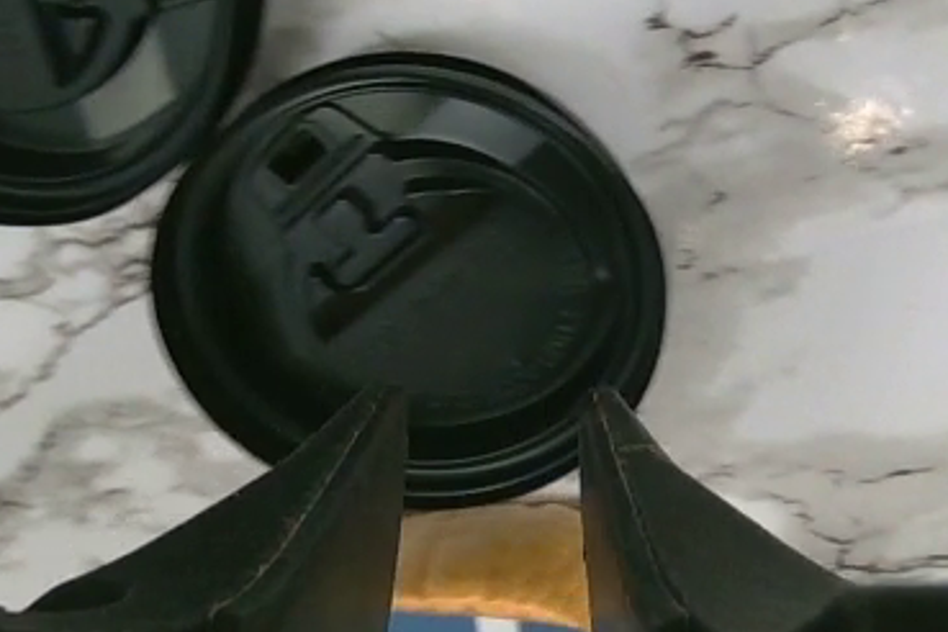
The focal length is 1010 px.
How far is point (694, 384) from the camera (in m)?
0.209
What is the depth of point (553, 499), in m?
0.226
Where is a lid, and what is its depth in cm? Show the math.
Position in the image: (409, 227)
Edge pixels: (252, 450), (571, 118)
Size in the image = sqrt((571 - 252)^2 + (450 - 118)^2) = 460 px
Actual size ≈ 9.3 cm
Depth = focal length * actual size / size in the image = 1010 * 9.3 / 460 = 20.4 cm
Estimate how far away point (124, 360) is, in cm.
23.1
